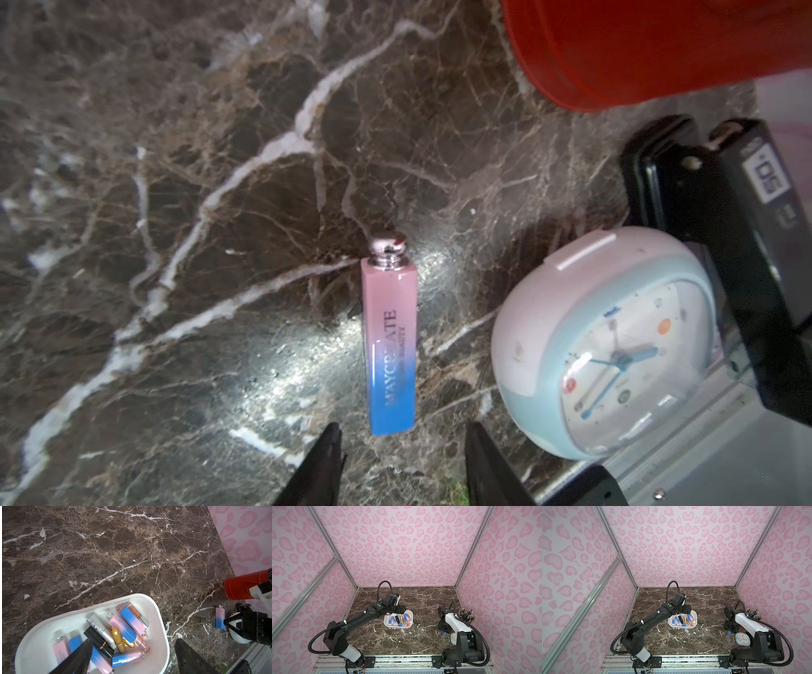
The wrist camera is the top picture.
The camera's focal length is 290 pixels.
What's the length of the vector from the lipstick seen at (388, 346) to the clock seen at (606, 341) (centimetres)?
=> 9.7
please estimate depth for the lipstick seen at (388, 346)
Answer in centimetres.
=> 11.1
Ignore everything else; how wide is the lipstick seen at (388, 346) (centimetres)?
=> 2.0
